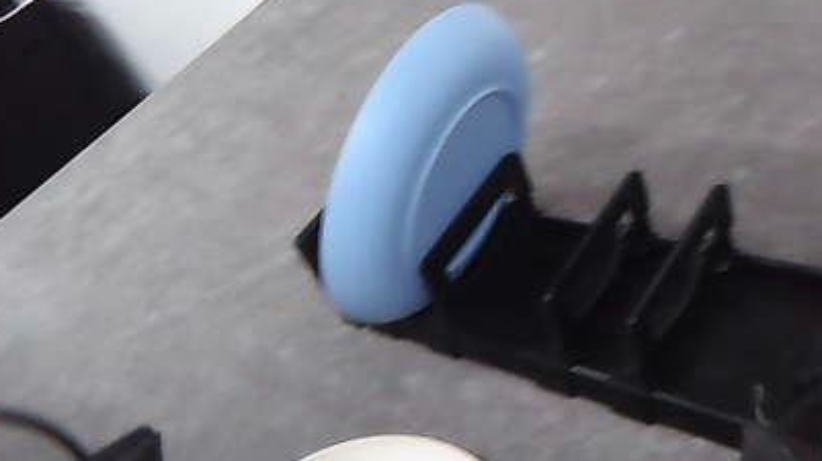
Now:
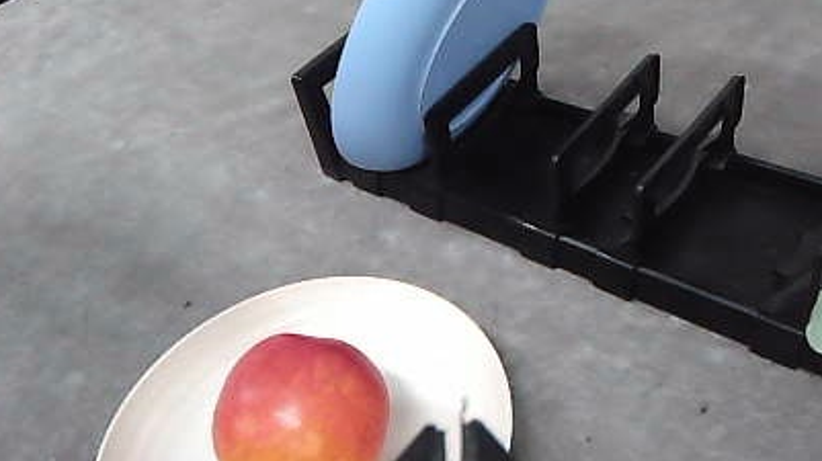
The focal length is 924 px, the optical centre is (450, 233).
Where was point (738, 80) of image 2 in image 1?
[720, 190]
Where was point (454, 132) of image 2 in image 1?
[453, 272]
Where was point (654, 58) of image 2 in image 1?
[636, 174]
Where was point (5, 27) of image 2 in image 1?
[46, 209]
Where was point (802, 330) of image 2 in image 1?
out of view
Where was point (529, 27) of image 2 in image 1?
[512, 158]
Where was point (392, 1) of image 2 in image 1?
[362, 179]
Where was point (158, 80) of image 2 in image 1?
[186, 245]
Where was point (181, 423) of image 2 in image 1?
out of view
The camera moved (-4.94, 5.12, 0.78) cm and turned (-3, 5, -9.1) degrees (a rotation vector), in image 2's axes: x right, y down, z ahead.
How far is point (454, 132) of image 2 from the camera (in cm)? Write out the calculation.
In image 1: (453, 272)
Lens distortion: small
With the camera's turn undone = (453, 272) rotated by (3, -5, 9.1) degrees = (370, 217)
Parallax in y = 217 - 132 = 85 px
Pixels from centre = 217 - 233 = -16 px
Depth = (focal length × move down - pixels from centre × move ahead) / parallax = (924 × 5.12 - (-16) × 0.78) / 85 = (4730.88 - (-12.48)) / 85 = 4743.36 / 85 = 55.8 cm
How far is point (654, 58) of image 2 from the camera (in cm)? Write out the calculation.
In image 1: (636, 174)
Lens distortion: small
With the camera's turn undone = (636, 174) rotated by (3, -5, 9.1) degrees = (565, 150)
Parallax in y = 150 - 58 = 92 px
Pixels from centre = 150 - 233 = -83 px
Depth = (focal length × move down - pixels from centre × move ahead) / parallax = (924 × 5.12 - (-83) × 0.78) / 92 = (4730.88 - (-64.74)) / 92 = 4795.62 / 92 = 52.1 cm
